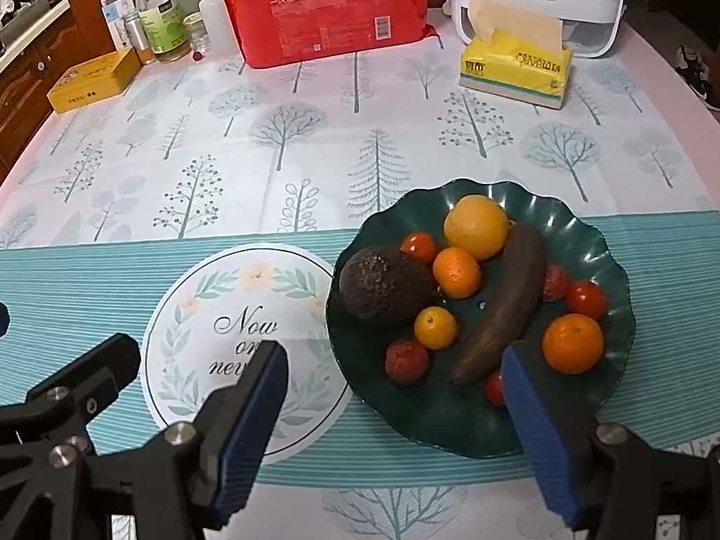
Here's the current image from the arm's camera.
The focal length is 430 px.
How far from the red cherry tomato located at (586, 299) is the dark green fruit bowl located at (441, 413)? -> 0.137 meters
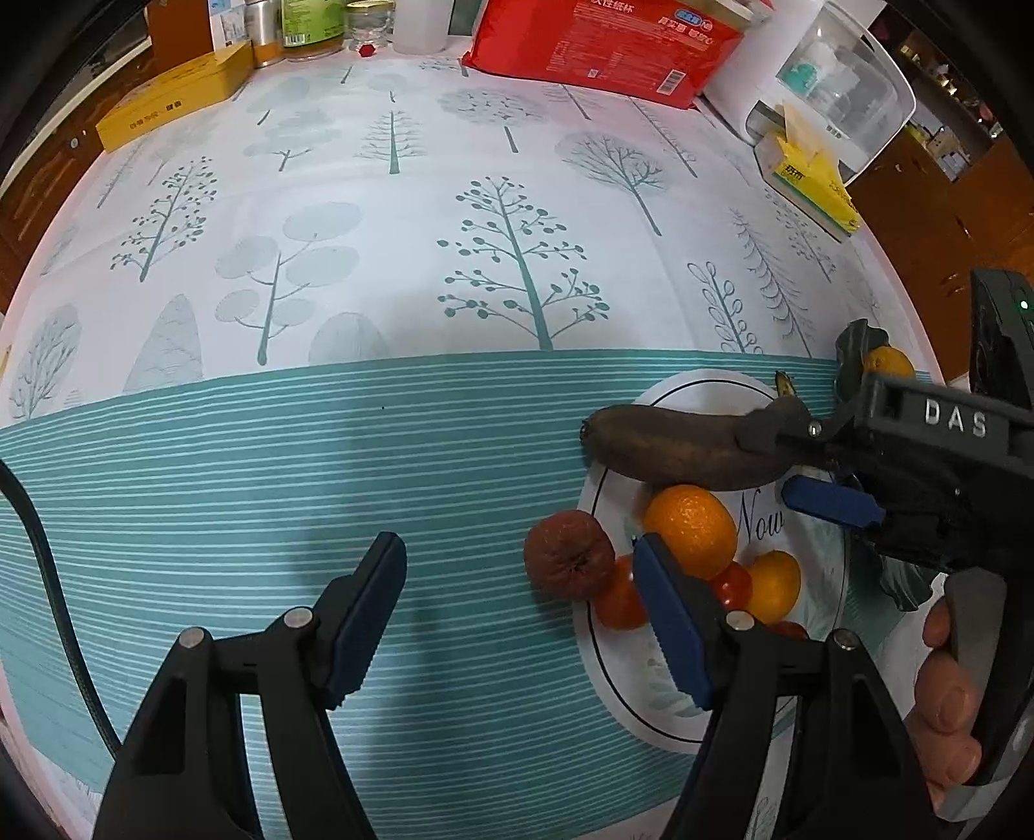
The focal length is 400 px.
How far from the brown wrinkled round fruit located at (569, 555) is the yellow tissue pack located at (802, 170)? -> 0.466 meters
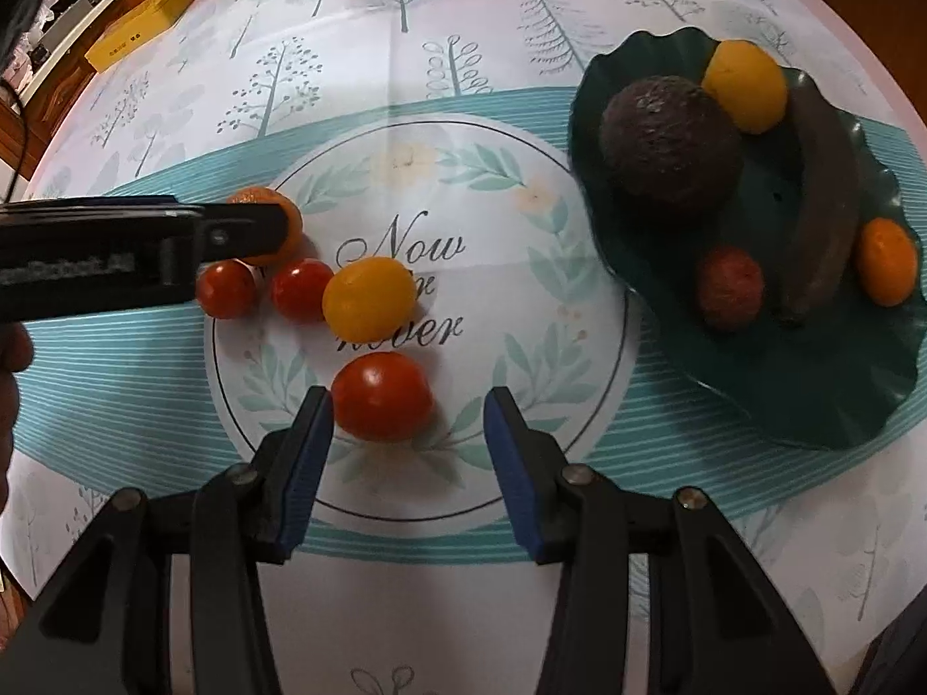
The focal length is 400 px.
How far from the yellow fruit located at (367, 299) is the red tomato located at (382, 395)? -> 0.035 meters
